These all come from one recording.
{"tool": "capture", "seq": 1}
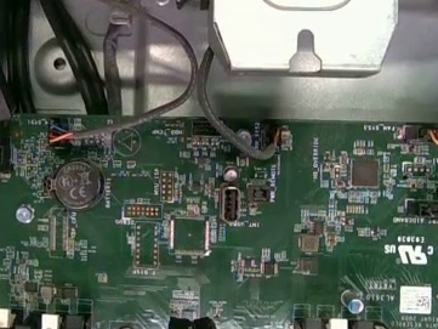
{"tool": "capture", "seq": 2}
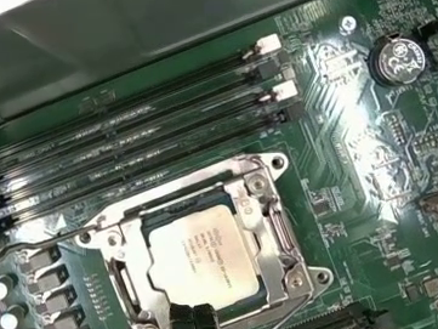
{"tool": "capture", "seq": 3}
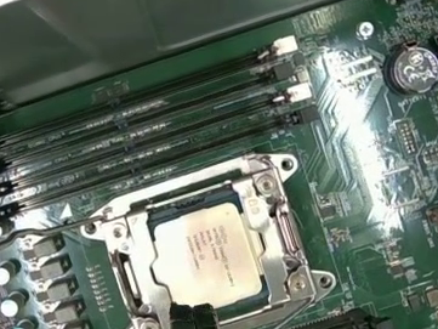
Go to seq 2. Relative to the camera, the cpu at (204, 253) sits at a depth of 0.213 metres.
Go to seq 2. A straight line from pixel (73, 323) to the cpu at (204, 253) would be 0.067 metres long.
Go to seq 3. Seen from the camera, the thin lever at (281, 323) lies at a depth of 0.219 metres.
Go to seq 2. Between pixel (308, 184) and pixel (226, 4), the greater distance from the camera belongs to pixel (308, 184).
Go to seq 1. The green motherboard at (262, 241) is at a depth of 0.212 metres.
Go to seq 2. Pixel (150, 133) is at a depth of 0.216 metres.
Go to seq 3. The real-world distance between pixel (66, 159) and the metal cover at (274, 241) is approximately 0.100 metres.
